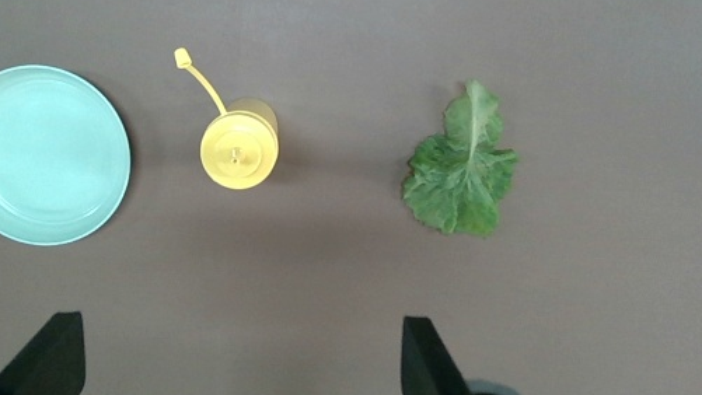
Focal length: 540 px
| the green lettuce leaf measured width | 10.6 cm |
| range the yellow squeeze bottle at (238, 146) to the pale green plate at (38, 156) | 29.0 cm |
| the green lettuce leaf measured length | 16.1 cm |
